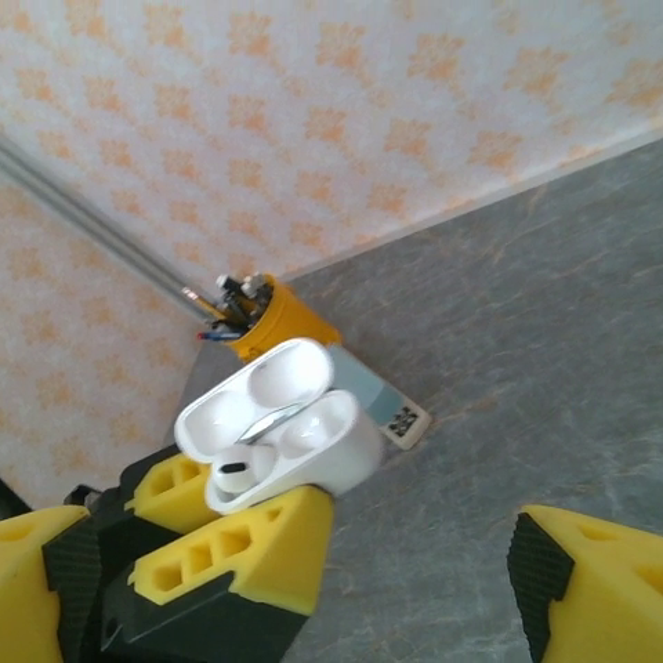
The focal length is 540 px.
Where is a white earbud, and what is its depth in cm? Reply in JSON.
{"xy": [242, 466], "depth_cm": 17.2}
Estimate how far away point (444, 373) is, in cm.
50.8
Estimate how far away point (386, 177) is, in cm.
65.6
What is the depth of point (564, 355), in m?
0.43
